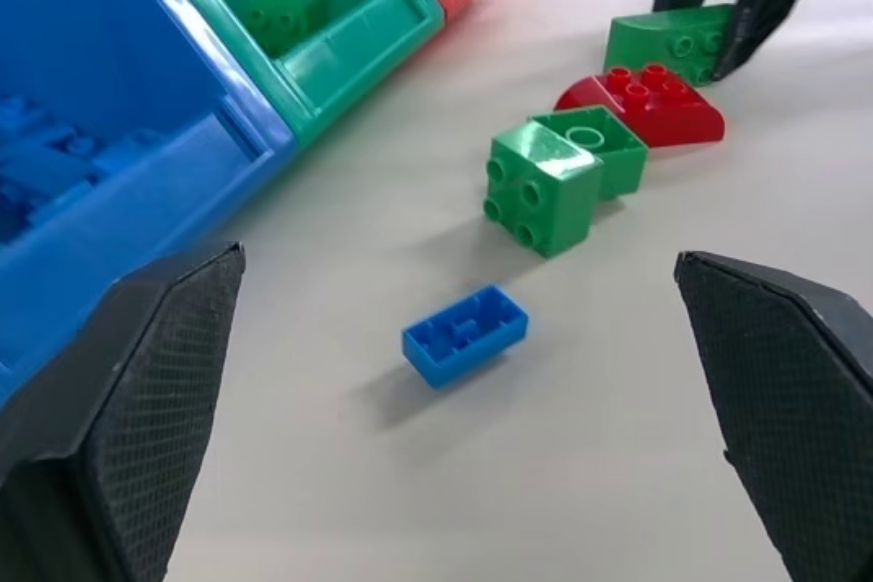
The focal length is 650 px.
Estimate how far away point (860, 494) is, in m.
0.06
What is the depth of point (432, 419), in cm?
16.4
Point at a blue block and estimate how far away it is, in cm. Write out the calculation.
Location: (465, 335)
Endpoints: (413, 365), (520, 307)
Apparent span = sqrt((520 - 413)^2 + (365 - 307)^2) = 122 px
Physical span ≈ 3.3 cm
Distance = focal length * physical span / apparent span = 650 * 3.3 / 122 = 17.6 cm
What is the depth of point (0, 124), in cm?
23.1
